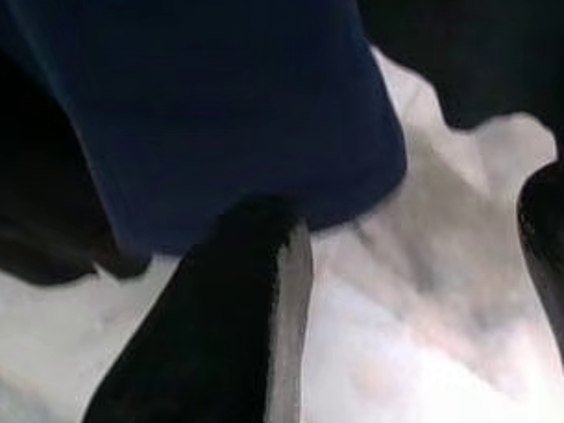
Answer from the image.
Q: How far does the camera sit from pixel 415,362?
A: 654 mm
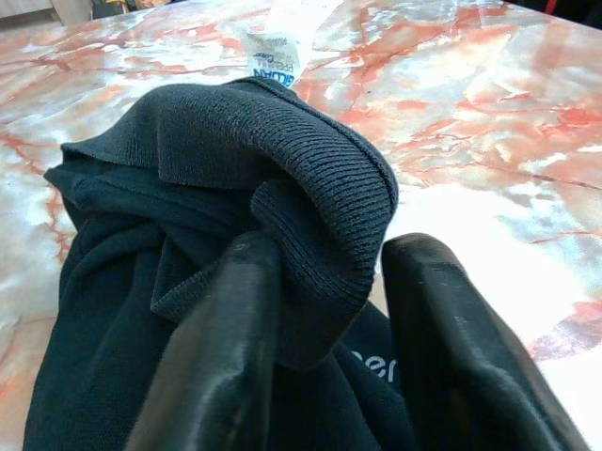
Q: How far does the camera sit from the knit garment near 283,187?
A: 94 mm
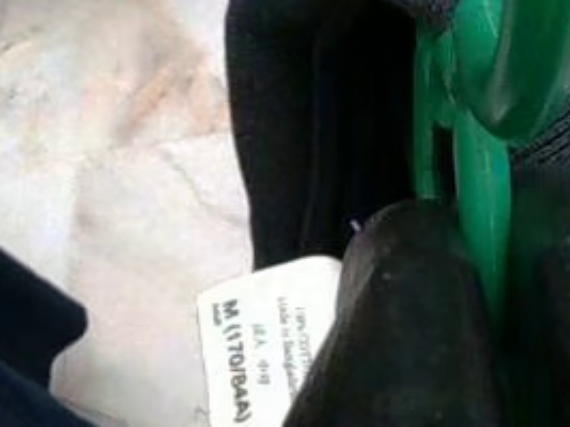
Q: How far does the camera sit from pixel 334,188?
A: 144 mm
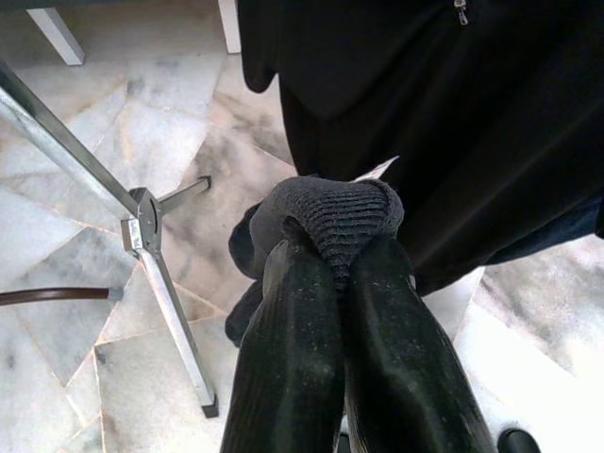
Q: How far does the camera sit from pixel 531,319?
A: 742 mm
